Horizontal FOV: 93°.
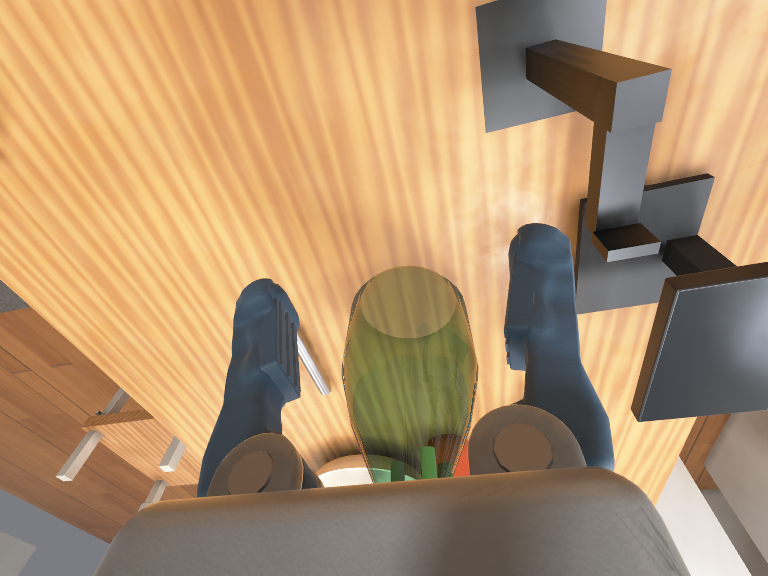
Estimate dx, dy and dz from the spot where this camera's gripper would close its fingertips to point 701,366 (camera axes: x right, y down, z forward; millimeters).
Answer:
(260, 68, 180)

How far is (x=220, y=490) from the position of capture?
6.9cm

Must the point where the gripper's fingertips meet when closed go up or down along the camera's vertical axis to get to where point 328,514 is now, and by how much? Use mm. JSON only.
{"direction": "down", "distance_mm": 32}

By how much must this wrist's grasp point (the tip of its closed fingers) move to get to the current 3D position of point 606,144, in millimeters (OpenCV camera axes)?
(118, -76, 77)

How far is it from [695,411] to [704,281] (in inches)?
6.36

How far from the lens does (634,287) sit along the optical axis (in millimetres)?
443

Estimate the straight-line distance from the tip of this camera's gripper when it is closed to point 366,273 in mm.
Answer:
344

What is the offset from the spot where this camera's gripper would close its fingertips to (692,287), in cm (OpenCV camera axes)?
(21.2, 0.3, 13.2)

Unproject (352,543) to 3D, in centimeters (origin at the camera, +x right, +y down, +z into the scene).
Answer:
(-0.4, 3.0, 4.3)

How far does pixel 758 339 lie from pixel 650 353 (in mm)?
71

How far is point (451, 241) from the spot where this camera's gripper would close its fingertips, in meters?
0.322

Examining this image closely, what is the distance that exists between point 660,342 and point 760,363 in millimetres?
90

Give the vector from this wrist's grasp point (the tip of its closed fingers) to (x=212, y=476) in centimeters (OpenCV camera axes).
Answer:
(-3.9, 4.2, -4.9)

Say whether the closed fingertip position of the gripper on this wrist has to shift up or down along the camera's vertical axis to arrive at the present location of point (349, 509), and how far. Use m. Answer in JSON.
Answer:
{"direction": "down", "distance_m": 0.031}

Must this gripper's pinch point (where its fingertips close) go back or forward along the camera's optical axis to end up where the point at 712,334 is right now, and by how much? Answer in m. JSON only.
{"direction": "forward", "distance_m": 0.157}

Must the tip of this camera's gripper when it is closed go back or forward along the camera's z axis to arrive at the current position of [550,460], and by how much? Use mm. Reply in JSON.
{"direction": "back", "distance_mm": 66}

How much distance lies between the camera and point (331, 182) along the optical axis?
15.45 inches

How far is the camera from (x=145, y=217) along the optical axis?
1.404 ft

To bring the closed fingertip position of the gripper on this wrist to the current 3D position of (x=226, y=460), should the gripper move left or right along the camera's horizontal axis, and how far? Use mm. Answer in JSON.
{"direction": "left", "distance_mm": 36}

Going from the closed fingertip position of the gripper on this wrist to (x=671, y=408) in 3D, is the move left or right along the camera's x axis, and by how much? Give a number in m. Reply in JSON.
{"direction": "right", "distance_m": 0.264}
